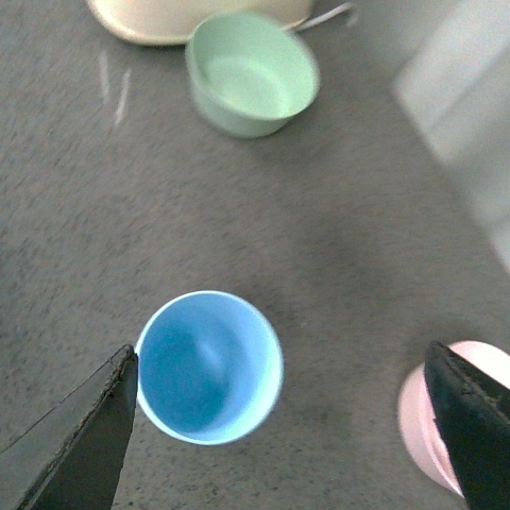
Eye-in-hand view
**Question:** Where in the image can you see the pink bowl?
**Answer:** (417, 421)

**Question:** Give the pixel coordinates of the blue cups.
**Answer:** (210, 367)

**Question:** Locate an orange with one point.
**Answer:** I can't answer that: there isn't an orange in the photo.

**Question:** Locate the mint-green bowl with one point.
**Answer:** (253, 72)

